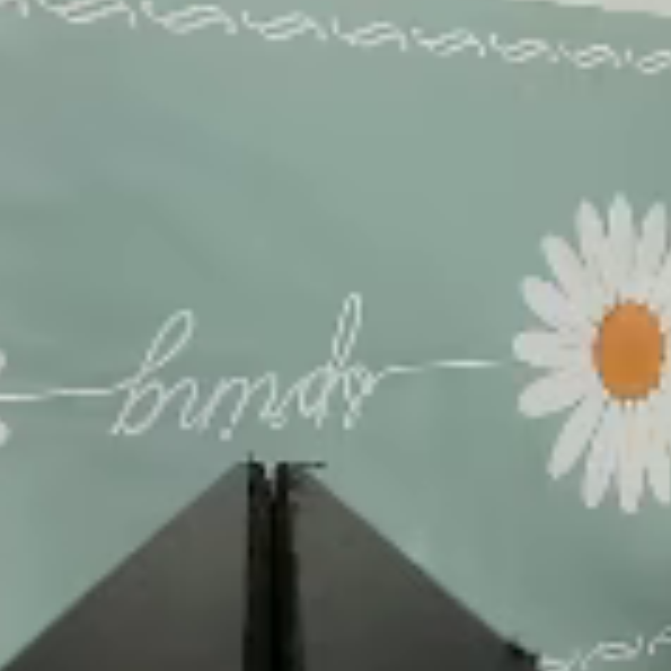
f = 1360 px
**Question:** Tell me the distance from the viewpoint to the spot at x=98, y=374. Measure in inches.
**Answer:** 15.8

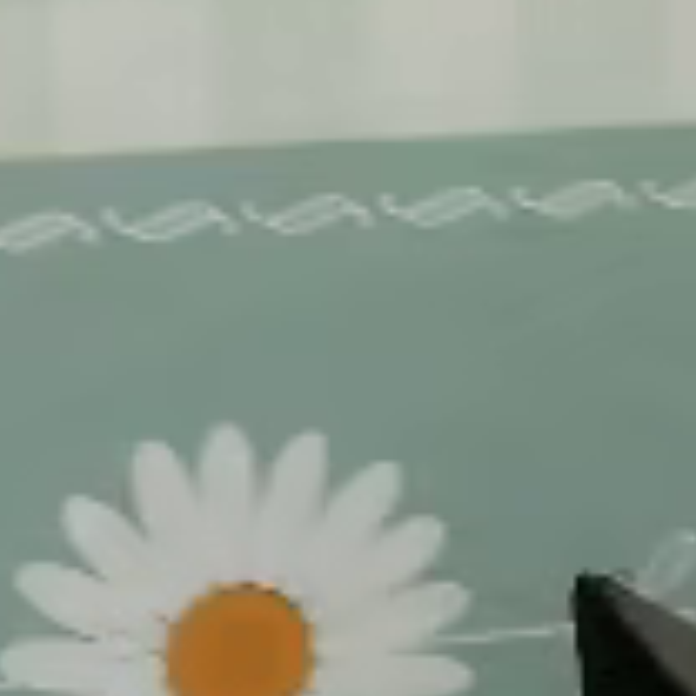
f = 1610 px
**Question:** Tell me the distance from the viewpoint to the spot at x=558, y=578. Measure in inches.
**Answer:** 16.6

